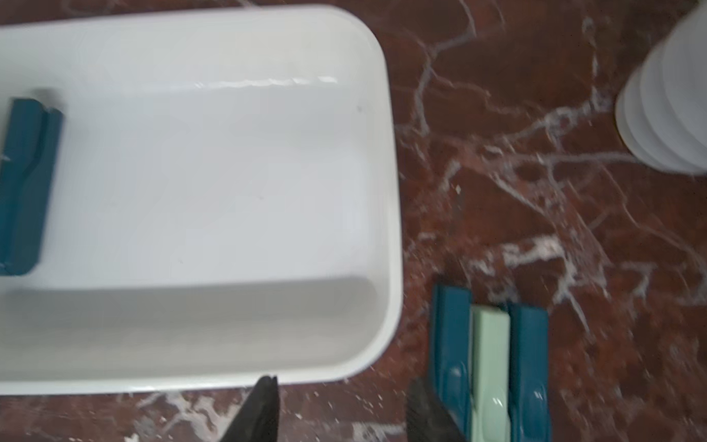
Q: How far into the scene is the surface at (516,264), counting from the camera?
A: about 30 centimetres
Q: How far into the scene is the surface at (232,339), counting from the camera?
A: about 28 centimetres
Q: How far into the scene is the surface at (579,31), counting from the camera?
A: about 33 centimetres
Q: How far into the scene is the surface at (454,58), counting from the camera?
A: about 33 centimetres
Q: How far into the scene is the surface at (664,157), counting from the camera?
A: about 29 centimetres
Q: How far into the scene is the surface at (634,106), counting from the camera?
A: about 29 centimetres
